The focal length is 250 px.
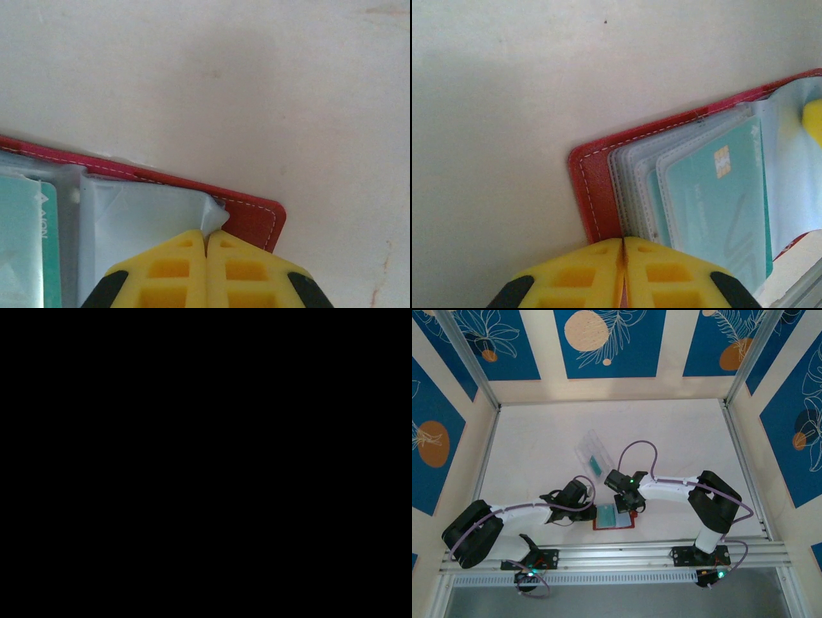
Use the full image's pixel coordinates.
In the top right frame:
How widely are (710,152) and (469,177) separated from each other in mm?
79

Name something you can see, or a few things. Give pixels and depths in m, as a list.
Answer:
- teal credit card (719, 205): 0.100 m

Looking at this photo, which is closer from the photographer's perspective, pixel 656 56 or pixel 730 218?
pixel 656 56

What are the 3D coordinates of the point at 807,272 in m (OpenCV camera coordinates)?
(0.149, 0.093, 0.196)

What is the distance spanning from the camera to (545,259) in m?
0.079

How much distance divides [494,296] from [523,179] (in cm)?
3.6

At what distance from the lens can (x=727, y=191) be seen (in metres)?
0.102

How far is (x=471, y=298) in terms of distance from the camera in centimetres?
7.0

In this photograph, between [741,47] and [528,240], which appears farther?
[741,47]

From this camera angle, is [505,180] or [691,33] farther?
[691,33]

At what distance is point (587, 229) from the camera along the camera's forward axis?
0.275ft

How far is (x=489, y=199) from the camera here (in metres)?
0.067

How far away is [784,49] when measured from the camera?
4.83 inches

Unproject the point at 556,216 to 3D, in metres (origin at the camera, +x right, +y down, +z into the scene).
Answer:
(-0.019, 0.020, 0.078)

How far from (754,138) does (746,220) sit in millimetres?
36

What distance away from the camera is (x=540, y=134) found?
2.80 inches

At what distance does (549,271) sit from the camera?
0.214 feet

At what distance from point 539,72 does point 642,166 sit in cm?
4.0
